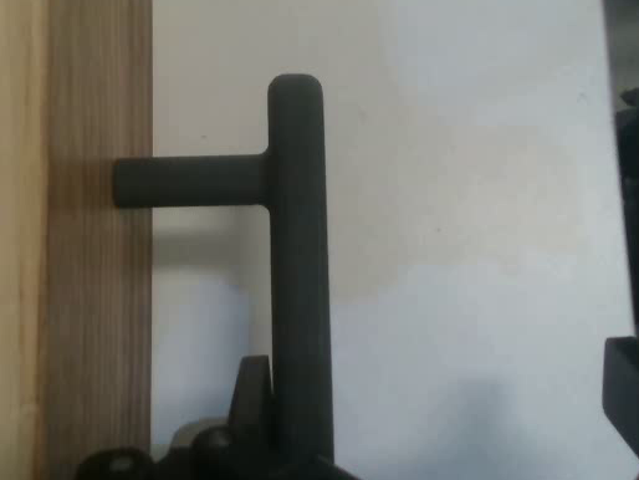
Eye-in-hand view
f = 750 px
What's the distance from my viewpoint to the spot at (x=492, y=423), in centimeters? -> approximately 25.5 cm
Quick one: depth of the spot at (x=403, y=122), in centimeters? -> approximately 26.9 cm
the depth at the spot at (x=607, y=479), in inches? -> approximately 9.9 in
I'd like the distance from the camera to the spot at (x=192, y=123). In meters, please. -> approximately 0.270 m
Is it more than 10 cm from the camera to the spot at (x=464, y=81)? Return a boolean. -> true
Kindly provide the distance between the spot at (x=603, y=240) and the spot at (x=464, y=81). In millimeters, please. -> approximately 74 mm
